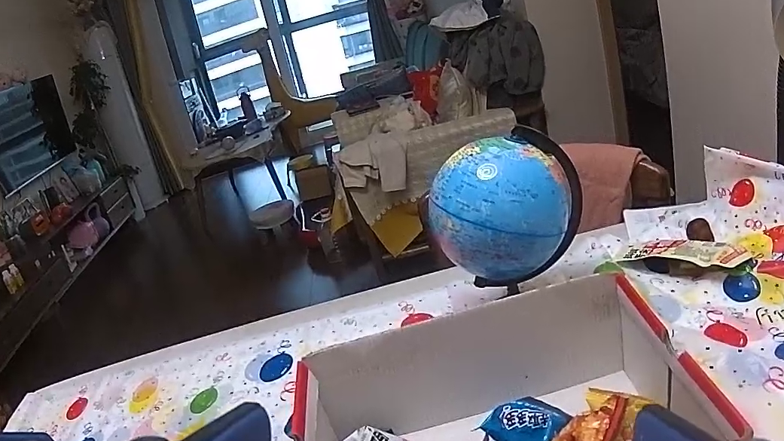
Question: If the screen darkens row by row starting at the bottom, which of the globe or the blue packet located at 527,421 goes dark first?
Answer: the blue packet

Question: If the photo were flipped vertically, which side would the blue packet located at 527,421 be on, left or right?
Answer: right

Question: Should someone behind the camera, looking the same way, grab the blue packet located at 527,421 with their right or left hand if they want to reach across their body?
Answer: left

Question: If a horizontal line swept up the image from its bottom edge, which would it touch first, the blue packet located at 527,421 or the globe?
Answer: the blue packet

